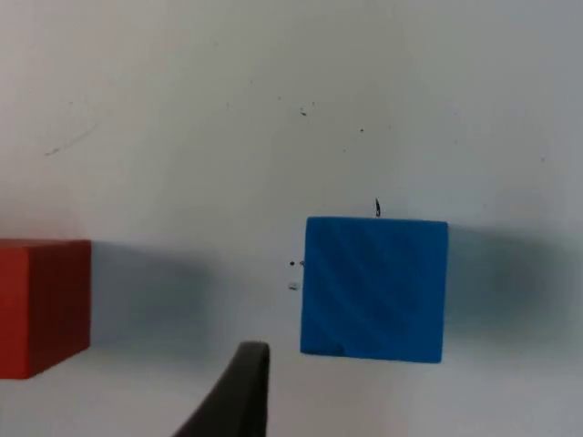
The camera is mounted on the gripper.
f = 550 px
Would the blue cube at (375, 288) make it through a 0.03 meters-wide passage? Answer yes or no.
no
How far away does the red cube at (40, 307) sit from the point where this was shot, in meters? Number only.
0.215
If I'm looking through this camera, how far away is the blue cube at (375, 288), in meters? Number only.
0.190
